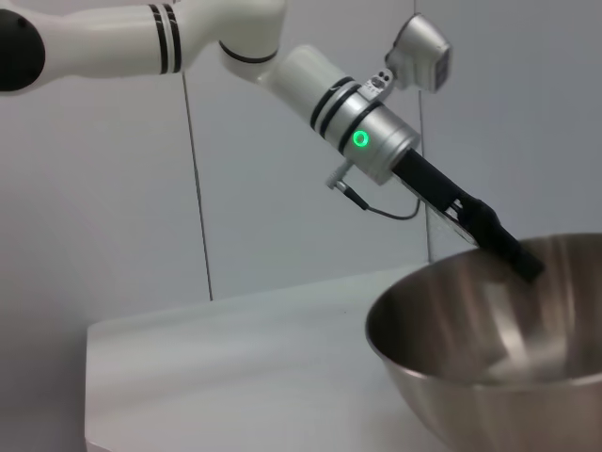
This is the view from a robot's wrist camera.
1. What is the depth value of point column 90, row 59? Round it.
Depth: 45 cm.
2. Of point column 152, row 386 and point column 136, row 332, which lies nearer to the camera?
Point column 152, row 386.
3. Point column 509, row 204 closer than 40 cm to the lens?
No
4. What's the distance to point column 126, row 17 from the camera position? Round it.
Roughly 46 cm.
